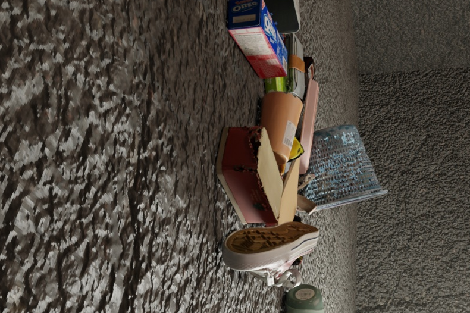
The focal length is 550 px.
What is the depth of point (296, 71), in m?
1.149
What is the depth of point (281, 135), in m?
0.969
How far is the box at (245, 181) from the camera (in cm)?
83.7
